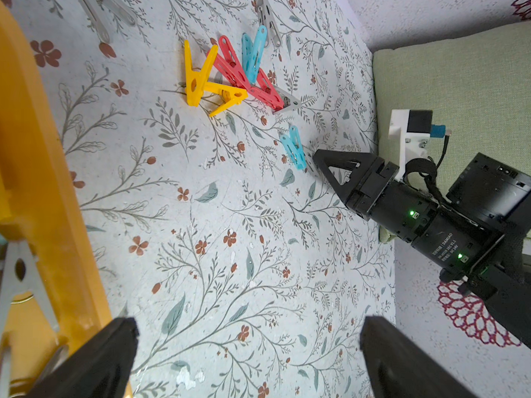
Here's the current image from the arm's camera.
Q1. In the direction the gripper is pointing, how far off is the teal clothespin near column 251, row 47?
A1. About 11.0in

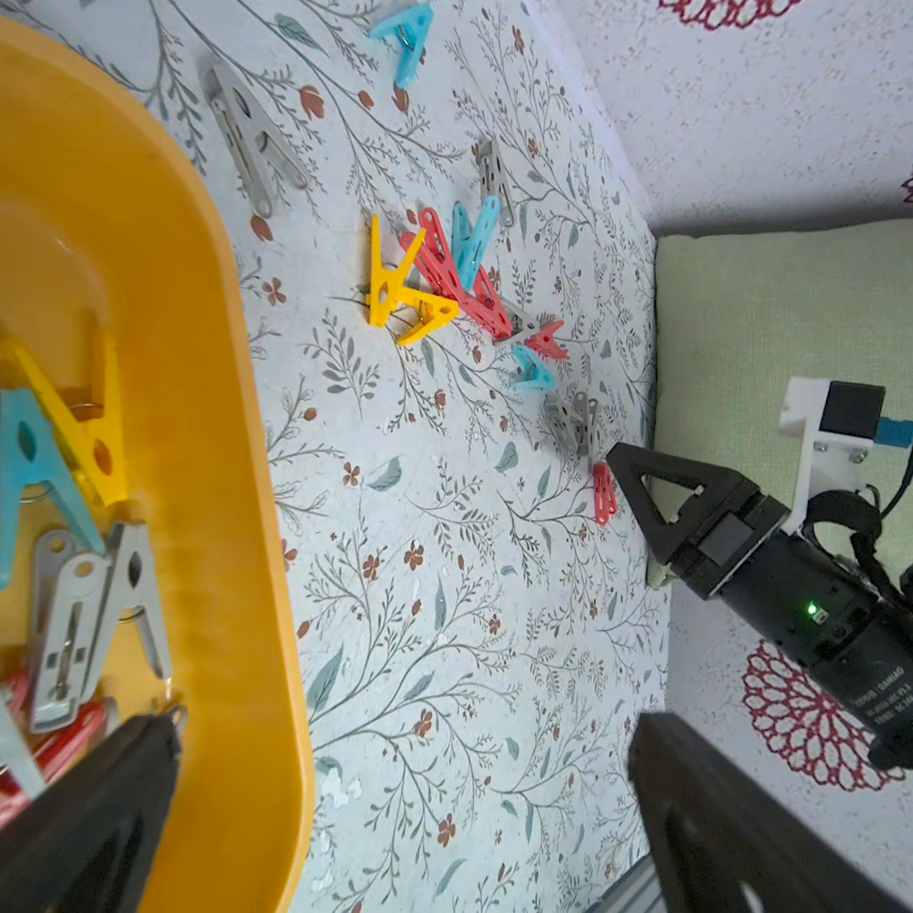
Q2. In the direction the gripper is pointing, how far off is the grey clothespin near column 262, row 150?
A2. About 7.9in

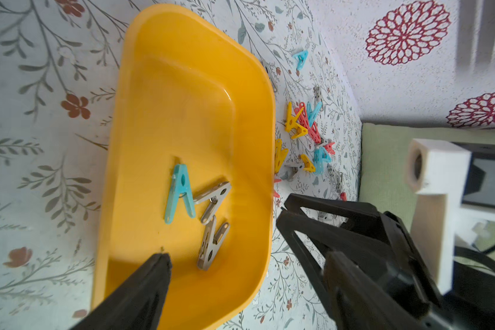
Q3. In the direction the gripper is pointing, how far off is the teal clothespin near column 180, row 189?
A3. About 4.0in

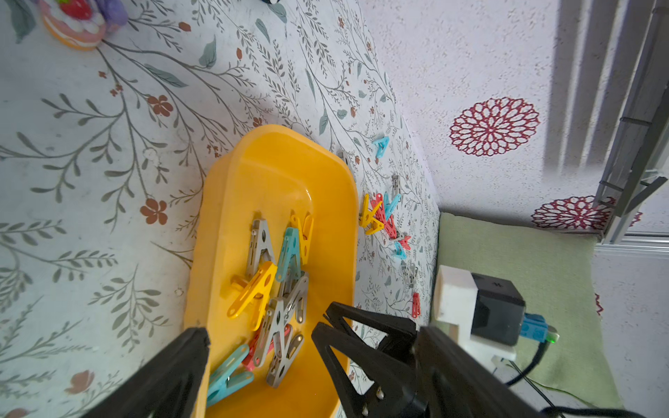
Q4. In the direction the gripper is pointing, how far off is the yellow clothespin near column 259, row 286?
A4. About 3.8in

